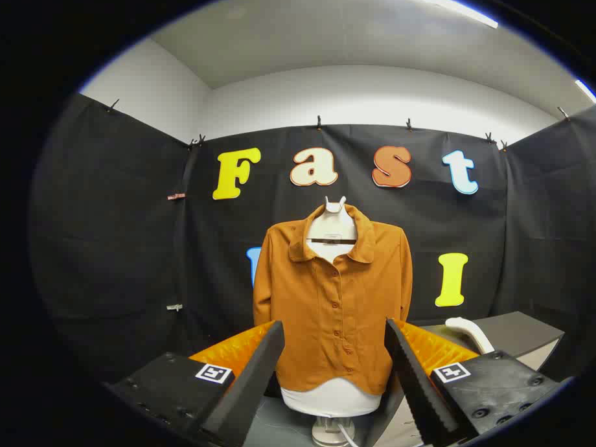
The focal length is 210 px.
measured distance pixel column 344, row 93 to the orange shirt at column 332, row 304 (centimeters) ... 134.1
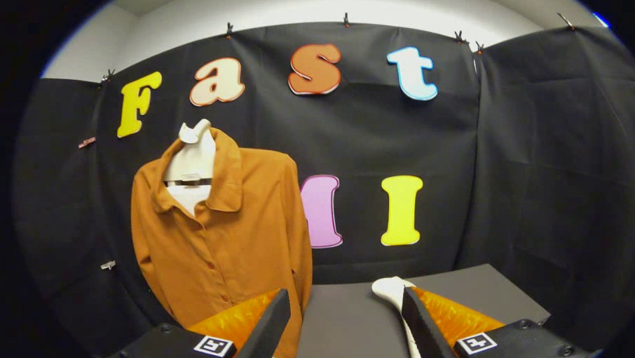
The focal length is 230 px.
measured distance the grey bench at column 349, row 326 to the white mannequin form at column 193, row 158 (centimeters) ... 50.0
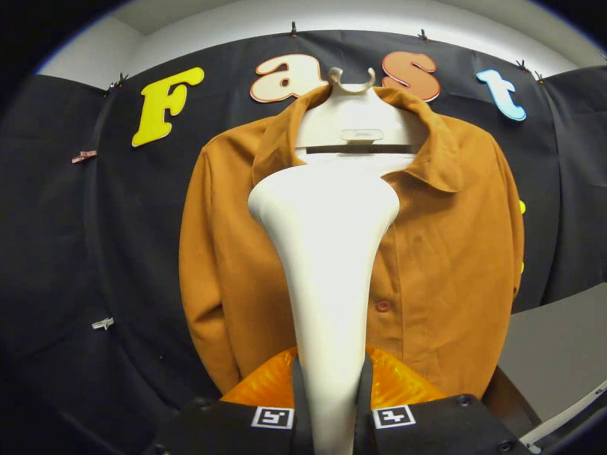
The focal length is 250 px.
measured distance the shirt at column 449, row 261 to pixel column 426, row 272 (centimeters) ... 3.1
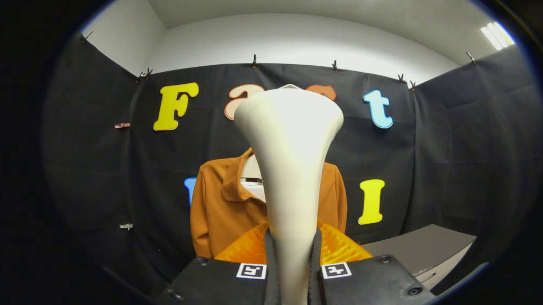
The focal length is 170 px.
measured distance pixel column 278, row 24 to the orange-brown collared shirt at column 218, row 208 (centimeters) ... 148.0
